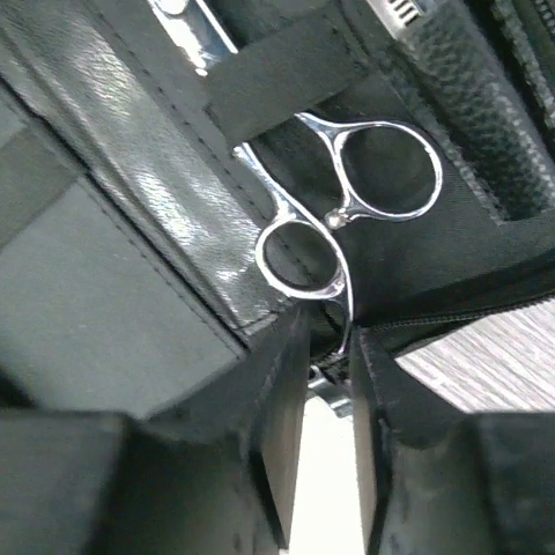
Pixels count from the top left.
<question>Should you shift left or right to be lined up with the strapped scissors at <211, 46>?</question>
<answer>left</answer>
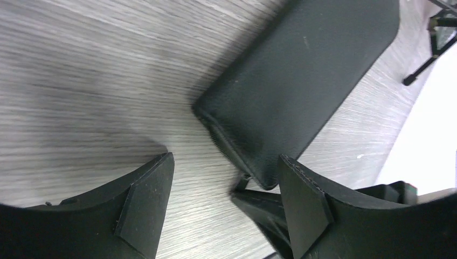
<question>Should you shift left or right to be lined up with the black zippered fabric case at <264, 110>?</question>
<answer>right</answer>
